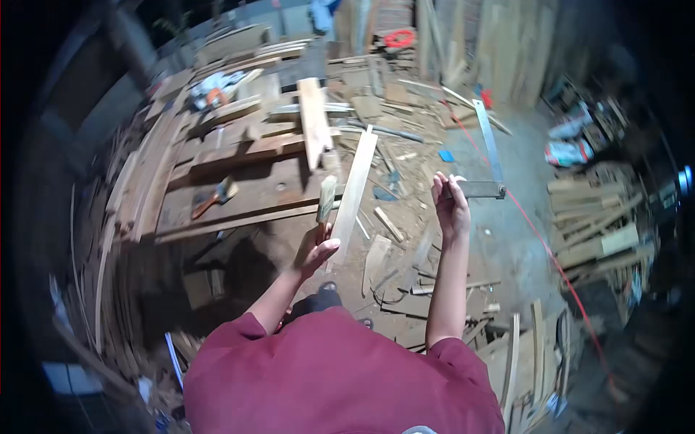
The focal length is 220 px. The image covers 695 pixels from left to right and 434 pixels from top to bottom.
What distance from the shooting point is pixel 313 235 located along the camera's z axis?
42.9cm

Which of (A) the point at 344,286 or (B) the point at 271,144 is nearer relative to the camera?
(B) the point at 271,144

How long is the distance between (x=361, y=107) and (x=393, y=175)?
2.211ft

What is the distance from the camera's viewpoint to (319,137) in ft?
2.022

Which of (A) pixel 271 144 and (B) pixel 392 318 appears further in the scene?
(B) pixel 392 318

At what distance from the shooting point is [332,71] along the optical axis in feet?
6.273

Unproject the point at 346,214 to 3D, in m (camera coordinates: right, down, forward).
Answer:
(-0.011, -0.018, 0.417)

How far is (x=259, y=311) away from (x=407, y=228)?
1236 millimetres

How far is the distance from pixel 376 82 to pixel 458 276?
6.234 feet

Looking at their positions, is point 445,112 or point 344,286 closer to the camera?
point 344,286

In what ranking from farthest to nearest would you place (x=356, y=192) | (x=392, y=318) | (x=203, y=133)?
1. (x=392, y=318)
2. (x=203, y=133)
3. (x=356, y=192)

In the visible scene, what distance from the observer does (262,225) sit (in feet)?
4.569

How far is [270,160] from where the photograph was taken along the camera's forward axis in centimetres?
62.9

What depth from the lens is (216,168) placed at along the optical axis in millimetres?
611

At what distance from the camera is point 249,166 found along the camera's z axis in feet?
2.034

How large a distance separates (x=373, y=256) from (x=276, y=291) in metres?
1.063

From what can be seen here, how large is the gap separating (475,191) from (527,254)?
61.96 inches

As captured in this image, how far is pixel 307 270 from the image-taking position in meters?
0.409

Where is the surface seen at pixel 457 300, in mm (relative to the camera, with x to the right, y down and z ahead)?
(209, 151, 386)

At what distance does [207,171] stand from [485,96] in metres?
2.454

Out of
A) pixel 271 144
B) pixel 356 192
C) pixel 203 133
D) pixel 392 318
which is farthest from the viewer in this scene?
pixel 392 318

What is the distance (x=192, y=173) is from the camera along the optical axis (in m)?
0.610

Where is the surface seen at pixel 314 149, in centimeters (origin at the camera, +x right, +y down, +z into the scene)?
(-10.8, -21.4, 60.8)
